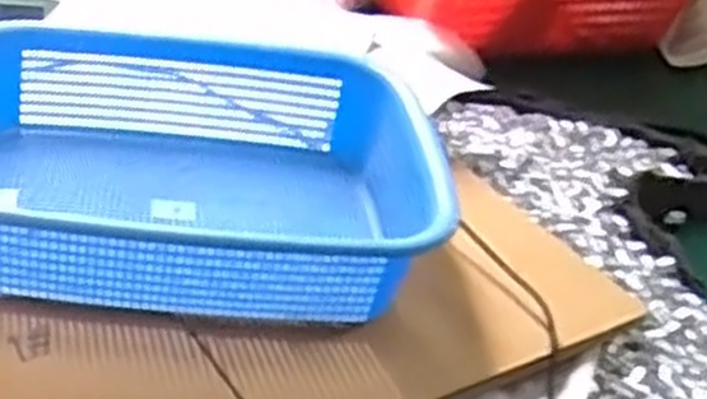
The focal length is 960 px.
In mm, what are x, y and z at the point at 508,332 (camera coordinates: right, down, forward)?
(81, 71, 546)

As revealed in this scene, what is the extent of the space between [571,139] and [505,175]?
9.7 centimetres

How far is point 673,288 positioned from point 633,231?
0.056 metres

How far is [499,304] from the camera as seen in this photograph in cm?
55.6

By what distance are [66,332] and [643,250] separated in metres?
0.402

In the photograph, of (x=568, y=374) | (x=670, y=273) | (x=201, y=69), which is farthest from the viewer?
(x=670, y=273)

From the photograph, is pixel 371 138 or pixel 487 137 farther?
pixel 487 137

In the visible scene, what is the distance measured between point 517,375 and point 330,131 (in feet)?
0.653

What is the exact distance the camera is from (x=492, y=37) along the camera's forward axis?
2.934ft

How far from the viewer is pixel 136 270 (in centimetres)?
47.3

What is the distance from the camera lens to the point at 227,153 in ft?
2.083

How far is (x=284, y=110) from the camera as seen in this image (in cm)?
63.6

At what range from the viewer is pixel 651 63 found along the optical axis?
969 mm

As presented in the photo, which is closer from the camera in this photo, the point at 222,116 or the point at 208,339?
the point at 208,339

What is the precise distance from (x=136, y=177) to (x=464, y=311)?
0.706 feet

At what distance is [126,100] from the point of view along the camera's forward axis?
61.4 centimetres

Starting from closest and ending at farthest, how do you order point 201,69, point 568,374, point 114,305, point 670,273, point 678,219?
point 114,305 → point 568,374 → point 201,69 → point 670,273 → point 678,219

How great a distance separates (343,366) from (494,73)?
49.3 centimetres

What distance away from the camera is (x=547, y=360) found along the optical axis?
1.820 ft

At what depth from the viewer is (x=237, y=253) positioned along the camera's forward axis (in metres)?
0.469

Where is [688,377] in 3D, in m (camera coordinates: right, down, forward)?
(0.186, 0.101, 0.594)

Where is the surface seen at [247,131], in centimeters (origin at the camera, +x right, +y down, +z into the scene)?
(-7.1, -4.5, 64.2)

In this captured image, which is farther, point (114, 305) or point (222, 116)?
point (222, 116)
